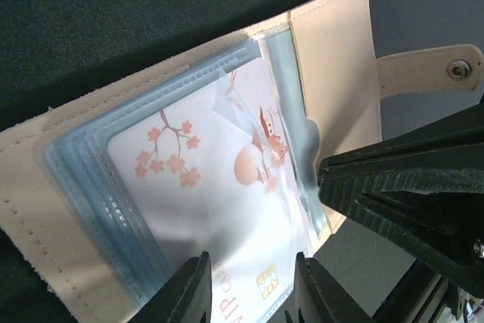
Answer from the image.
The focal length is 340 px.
Operator: In this image, how far are the gripper's fingertips from the white credit card at (207, 181)?
Robot: 3.0 cm.
